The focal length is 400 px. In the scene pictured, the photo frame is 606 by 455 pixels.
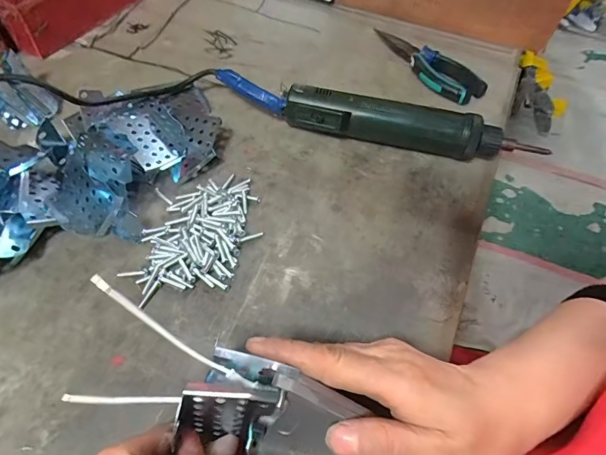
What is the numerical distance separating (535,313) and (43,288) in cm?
121.9

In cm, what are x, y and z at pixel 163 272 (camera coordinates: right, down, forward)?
(-10.5, 3.4, 30.0)

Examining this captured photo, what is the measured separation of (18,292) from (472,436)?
309mm

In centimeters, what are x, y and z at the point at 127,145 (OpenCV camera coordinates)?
(-15.5, -7.2, 35.1)

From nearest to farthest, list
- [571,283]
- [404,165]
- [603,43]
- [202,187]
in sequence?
[202,187], [404,165], [571,283], [603,43]

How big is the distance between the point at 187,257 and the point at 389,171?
201mm

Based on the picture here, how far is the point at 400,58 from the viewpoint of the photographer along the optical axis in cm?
48.0

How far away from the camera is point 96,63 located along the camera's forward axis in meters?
0.449

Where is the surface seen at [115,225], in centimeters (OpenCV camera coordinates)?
(-15.3, -0.1, 32.3)

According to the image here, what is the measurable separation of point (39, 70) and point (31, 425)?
1.246 ft

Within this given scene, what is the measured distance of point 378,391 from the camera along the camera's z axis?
0.652ft

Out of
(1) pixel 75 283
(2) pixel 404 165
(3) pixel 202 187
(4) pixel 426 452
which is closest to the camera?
(4) pixel 426 452

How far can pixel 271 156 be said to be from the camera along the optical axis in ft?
1.255

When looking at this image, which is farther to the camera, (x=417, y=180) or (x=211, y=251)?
(x=417, y=180)

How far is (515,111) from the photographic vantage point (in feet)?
5.087

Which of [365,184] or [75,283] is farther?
[365,184]

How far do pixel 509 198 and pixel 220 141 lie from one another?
127.7 cm

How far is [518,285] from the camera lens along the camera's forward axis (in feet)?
3.895

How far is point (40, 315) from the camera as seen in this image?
0.279 meters

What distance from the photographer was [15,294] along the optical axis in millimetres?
287

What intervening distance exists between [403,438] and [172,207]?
0.246 meters

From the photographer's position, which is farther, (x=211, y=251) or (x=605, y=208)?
(x=605, y=208)

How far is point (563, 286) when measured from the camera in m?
1.180
